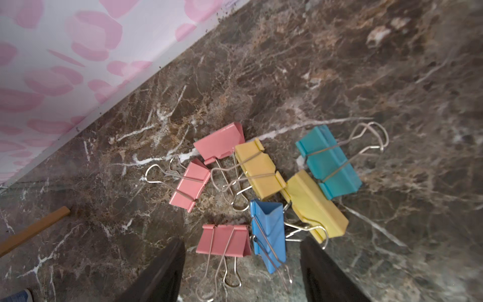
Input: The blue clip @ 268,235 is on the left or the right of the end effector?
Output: Right
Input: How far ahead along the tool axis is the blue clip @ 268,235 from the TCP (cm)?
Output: Approx. 2.9 centimetres
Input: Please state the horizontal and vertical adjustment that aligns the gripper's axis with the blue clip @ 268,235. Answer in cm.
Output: 2.2 centimetres to the right, 2.7 centimetres down
